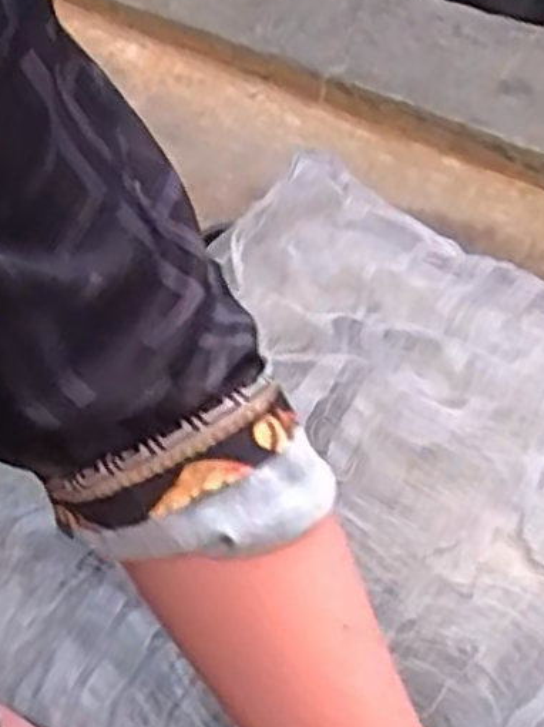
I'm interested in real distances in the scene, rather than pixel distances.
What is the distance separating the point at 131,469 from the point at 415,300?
1.248 ft

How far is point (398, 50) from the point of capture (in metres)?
1.116

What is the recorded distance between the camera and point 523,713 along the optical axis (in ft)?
1.594

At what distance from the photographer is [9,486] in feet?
1.901

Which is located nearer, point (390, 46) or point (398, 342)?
point (398, 342)

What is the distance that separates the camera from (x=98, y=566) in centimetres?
54.5

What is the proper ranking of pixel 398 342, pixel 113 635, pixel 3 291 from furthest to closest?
pixel 398 342 → pixel 113 635 → pixel 3 291

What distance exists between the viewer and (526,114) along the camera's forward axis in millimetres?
1027

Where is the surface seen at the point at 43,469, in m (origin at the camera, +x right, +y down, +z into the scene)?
(-0.078, 0.036, 0.333)

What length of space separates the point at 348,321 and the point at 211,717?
25.9 cm

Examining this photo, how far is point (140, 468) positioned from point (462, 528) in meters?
0.278

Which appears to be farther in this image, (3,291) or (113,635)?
(113,635)

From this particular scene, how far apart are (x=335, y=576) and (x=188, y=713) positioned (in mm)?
187

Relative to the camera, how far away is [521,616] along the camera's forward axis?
1.715ft

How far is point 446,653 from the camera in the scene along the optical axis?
1.671 ft

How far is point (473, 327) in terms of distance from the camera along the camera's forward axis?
0.645 m

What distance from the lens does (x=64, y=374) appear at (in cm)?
27.7

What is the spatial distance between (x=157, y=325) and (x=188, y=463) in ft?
0.167

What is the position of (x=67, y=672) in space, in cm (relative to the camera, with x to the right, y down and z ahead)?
(-10.4, 15.6, 50.9)

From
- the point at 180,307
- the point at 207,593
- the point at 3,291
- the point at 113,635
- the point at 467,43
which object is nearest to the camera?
the point at 3,291

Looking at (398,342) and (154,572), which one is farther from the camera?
(398,342)

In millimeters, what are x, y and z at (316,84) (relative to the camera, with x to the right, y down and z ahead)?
(50, -307, 1064)

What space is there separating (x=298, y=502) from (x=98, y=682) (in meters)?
0.229
